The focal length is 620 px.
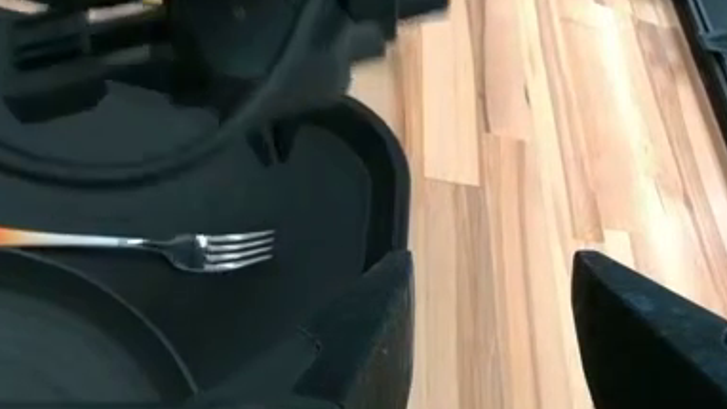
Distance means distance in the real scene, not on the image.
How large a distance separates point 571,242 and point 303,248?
7.63 inches

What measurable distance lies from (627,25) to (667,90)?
0.294 feet

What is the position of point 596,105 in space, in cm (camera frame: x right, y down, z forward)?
(20.7, -8.8, 52.5)

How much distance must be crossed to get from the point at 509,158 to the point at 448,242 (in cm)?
9.8

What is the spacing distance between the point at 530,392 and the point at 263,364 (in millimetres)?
332

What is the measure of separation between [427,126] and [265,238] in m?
0.156

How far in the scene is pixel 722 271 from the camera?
1.503ft

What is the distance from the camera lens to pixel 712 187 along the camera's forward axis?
50.7 cm

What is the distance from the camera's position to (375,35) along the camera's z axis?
0.835 ft

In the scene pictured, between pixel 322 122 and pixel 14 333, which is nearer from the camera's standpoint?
pixel 14 333

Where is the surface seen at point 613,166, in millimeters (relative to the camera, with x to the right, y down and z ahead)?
(207, -31, 491)

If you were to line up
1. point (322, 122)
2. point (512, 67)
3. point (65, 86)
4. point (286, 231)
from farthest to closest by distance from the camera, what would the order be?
1. point (512, 67)
2. point (322, 122)
3. point (286, 231)
4. point (65, 86)

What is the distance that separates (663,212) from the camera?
0.476m

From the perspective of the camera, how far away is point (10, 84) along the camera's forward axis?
0.797ft

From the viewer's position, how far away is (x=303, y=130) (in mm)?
430

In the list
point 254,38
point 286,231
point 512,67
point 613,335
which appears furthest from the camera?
point 512,67

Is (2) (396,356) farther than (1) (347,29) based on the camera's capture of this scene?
No

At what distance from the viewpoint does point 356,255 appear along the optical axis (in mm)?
389

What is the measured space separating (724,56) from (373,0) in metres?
0.508

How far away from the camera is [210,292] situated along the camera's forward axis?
356 millimetres

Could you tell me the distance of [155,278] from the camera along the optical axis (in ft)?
1.158

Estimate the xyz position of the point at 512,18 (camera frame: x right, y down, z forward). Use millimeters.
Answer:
(141, -176, 563)
